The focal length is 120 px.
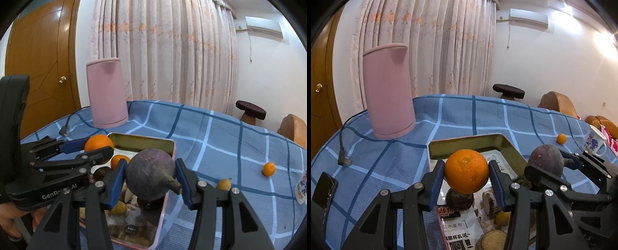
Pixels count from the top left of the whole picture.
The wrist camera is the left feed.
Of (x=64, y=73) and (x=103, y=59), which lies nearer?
(x=103, y=59)

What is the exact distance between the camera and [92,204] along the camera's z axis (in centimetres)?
5.5

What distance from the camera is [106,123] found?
37.4 cm

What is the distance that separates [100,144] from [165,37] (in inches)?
50.01

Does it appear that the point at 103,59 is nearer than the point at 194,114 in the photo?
Yes

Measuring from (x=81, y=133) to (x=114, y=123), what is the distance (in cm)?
11.9

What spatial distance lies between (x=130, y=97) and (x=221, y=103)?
165.3 centimetres

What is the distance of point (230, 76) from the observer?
1583 millimetres

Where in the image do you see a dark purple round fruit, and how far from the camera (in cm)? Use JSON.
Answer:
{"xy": [150, 176], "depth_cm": 8.9}

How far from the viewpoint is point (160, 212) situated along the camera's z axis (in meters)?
0.146

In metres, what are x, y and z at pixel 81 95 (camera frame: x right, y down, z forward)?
(-0.630, -0.336, 0.918)

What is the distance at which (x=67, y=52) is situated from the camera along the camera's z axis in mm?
655

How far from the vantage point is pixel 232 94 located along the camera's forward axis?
1.815 meters

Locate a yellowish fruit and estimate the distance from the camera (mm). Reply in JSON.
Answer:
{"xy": [224, 184], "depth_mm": 159}

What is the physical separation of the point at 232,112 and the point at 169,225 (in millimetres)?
2648

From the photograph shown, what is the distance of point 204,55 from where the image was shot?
119.1 cm

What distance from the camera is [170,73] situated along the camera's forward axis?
112.0cm

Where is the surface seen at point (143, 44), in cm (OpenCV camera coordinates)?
(-5.6, -77.4, 84.4)

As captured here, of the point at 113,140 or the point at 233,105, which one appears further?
the point at 233,105
